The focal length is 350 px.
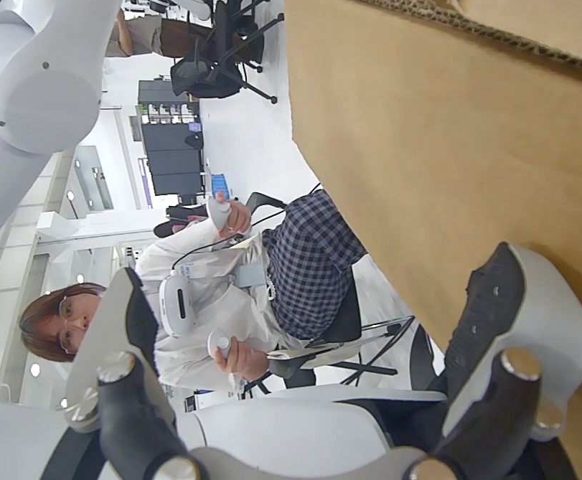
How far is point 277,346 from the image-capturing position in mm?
1028

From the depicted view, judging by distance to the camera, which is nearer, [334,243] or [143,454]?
[143,454]

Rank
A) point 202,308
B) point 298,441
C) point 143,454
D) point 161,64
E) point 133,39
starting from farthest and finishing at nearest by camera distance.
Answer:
point 161,64
point 133,39
point 202,308
point 298,441
point 143,454

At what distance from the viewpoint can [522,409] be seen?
0.202ft

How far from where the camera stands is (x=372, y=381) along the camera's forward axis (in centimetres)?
158.3

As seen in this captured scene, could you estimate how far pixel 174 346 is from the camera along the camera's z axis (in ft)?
2.99

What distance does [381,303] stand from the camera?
147.2 centimetres

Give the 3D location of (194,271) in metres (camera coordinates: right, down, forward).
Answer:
(-0.280, 0.091, 0.997)

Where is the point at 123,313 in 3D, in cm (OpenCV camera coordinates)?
(-4.6, 2.0, 9.7)

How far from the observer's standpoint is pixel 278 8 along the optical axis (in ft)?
7.26

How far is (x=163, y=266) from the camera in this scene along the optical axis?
0.95 meters

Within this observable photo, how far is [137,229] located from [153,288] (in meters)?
5.16

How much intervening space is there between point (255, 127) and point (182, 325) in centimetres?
257.2

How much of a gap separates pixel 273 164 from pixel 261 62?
819 mm

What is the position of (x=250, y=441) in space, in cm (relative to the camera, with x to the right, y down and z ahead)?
(-3.8, 18.0, 30.1)

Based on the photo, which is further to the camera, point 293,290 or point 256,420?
point 293,290

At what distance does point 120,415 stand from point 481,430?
0.07 m

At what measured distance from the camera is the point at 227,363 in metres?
0.95

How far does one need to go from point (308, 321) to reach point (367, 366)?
0.77 m

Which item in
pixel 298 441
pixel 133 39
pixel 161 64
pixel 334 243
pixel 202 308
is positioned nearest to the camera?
pixel 298 441

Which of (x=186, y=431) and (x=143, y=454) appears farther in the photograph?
(x=186, y=431)

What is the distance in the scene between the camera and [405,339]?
1400mm

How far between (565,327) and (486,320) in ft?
0.06
